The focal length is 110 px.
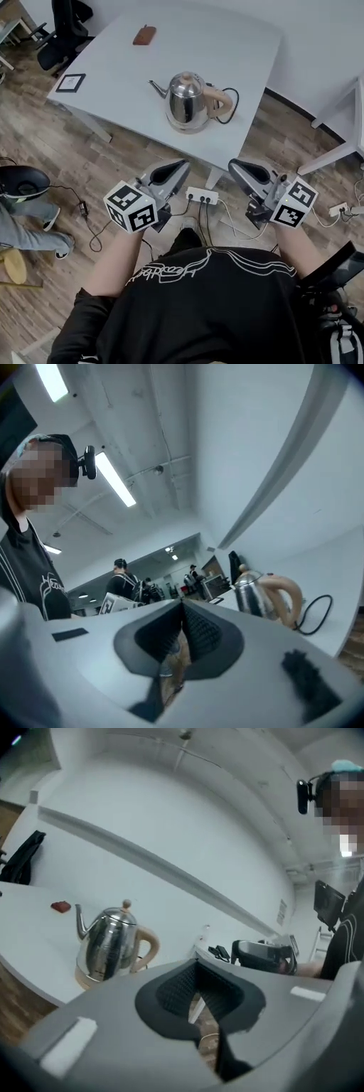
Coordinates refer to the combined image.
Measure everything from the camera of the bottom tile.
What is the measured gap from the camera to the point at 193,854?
1.09 m

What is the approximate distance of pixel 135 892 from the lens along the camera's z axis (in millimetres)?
1093

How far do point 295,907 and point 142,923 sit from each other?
342.6 cm

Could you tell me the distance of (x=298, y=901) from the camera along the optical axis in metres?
1.81

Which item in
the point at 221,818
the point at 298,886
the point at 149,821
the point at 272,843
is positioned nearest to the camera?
the point at 149,821

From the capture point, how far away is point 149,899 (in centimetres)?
113.3

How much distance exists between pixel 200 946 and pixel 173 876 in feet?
2.96

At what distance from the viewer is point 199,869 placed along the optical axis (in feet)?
3.65

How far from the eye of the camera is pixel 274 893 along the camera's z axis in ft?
5.10

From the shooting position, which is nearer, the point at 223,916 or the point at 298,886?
the point at 223,916

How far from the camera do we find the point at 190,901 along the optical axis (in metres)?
1.25

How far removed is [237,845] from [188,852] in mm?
802

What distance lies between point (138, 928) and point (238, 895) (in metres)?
1.35

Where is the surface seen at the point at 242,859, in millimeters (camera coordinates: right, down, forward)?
(849, -738, 1287)

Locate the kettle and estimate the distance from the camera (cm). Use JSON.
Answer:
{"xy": [107, 941], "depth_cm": 21.4}

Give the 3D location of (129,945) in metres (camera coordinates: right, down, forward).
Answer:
(-0.129, 0.084, 0.246)

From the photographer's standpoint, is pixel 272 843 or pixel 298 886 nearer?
pixel 272 843

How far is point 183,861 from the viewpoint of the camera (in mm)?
1063
